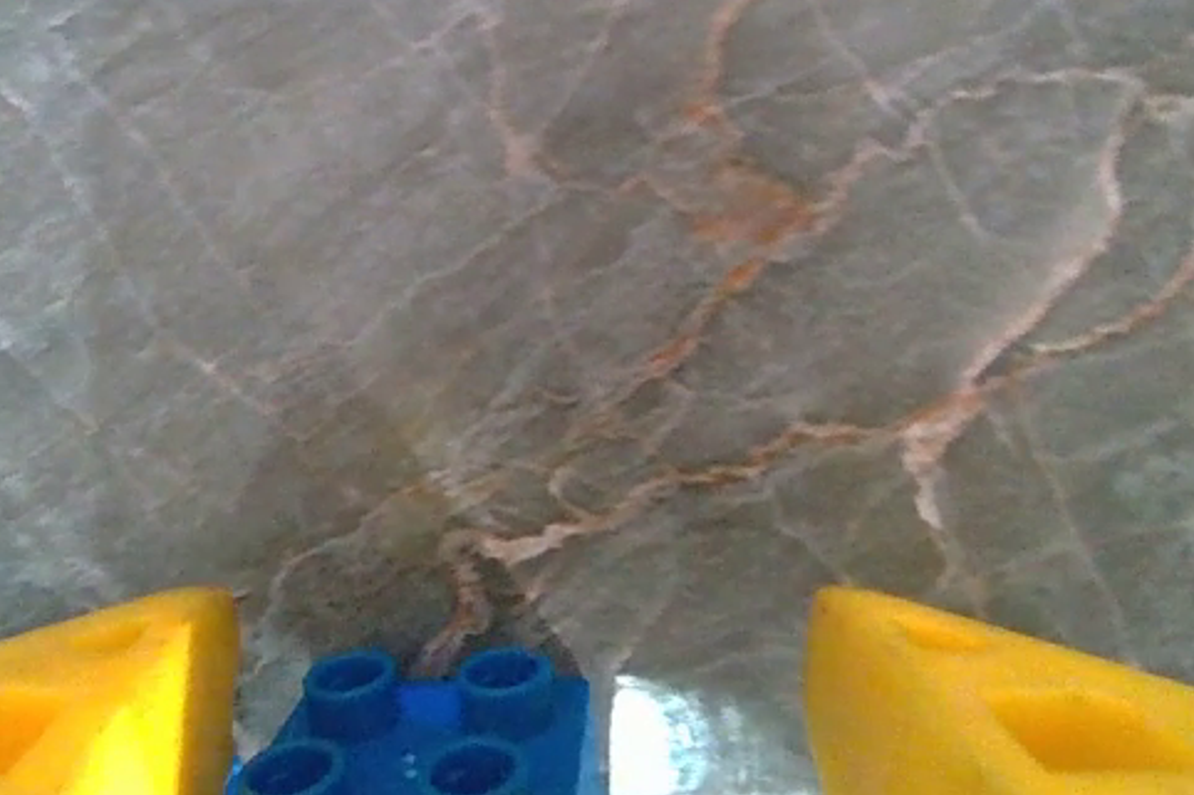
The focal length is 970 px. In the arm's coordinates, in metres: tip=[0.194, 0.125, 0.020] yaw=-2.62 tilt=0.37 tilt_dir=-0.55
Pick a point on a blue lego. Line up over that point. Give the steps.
Blue lego: at (469, 773)
Going straight down, the gripper lands at: (539, 595)
Error right in the picture: about -0.003 m
Error up in the picture: about -0.007 m
Picture right, in the arm's axes = (cos(yaw), sin(yaw)) = (cos(-2.62), sin(-2.62)) = (-0.867, -0.498)
Picture up, in the arm's axes = (-sin(yaw), cos(yaw)) = (0.498, -0.867)
Move = error right * picture right + error up * picture up = -0.003 * (-0.867, -0.498) + (-0.007) * (0.498, -0.867) = (-0.001, 0.008) m
Target = tip + move = (0.194, 0.125) + (-0.001, 0.008) = (0.193, 0.133) m
Distance to move = sqrt((-0.001)^2 + 0.008^2) = 0.008 m
Lined up before moving (within 0.02 m)? 0.008 < 0.02, so yes
